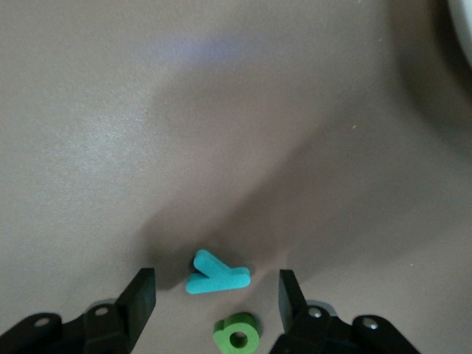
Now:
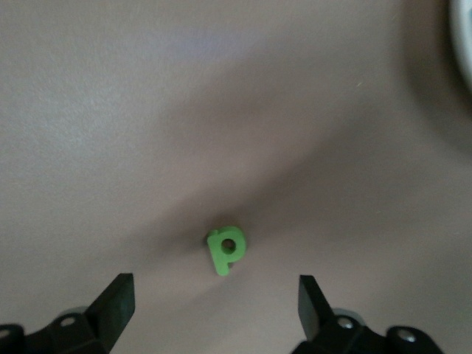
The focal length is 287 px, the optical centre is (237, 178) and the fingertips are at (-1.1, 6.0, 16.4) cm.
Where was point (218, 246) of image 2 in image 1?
[226, 339]
